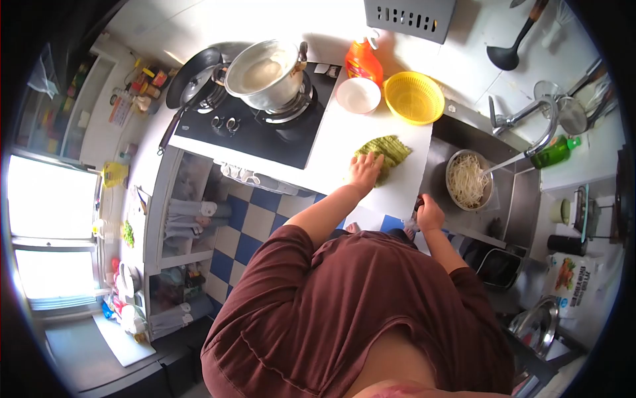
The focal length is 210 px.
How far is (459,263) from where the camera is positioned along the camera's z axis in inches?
15.34

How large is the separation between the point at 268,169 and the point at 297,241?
403 millimetres

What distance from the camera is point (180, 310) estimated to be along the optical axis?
1.054 m

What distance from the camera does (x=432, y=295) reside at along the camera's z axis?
0.214m

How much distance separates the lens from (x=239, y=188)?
150.2cm

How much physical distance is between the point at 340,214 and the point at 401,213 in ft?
0.741

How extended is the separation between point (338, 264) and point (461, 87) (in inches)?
26.98

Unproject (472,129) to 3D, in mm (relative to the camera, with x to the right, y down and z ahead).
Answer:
(627, -273, 629)

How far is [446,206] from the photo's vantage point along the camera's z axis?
75.1cm

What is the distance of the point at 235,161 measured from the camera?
749 millimetres

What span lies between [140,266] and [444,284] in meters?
1.335

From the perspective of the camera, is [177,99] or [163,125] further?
[163,125]

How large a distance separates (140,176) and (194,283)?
98.4cm

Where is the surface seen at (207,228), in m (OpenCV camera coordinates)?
(-0.892, 0.256, 1.443)

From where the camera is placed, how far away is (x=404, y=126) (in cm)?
57.0

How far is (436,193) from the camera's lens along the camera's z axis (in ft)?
2.573

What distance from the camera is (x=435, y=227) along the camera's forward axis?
488 millimetres

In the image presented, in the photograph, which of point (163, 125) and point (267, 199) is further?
point (267, 199)

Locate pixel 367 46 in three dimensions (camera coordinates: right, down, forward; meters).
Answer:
(0.132, -0.412, 0.439)

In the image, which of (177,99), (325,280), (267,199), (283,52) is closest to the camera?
(325,280)

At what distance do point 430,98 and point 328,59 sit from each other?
0.395m

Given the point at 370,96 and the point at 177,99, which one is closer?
the point at 370,96

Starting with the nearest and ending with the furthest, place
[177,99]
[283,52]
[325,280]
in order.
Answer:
1. [325,280]
2. [283,52]
3. [177,99]
